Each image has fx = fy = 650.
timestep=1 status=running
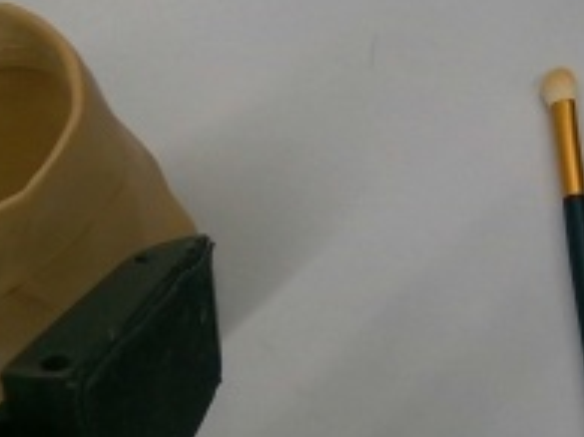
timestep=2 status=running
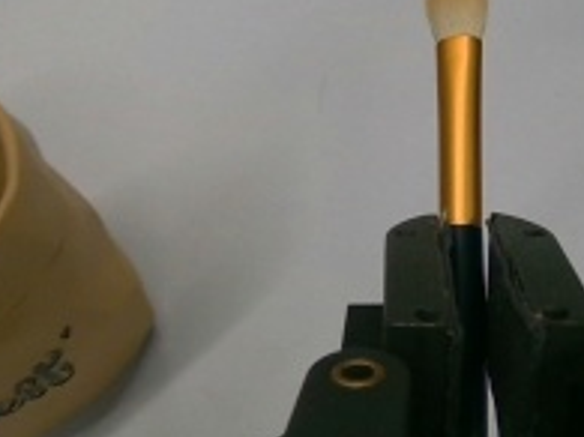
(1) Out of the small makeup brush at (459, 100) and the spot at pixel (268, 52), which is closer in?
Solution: the small makeup brush at (459, 100)
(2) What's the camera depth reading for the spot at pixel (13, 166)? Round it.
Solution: 14 cm
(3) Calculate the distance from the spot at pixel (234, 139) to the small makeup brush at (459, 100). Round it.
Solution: 14 cm
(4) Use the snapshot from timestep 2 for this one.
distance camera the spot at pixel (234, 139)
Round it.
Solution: 23 cm
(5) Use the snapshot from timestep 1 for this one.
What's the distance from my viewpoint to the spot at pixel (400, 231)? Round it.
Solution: 19 cm
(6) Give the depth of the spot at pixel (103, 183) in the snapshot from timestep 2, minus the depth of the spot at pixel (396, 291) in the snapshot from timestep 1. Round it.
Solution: 5 cm
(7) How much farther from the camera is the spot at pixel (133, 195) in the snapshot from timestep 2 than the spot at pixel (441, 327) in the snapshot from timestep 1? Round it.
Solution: 5 cm
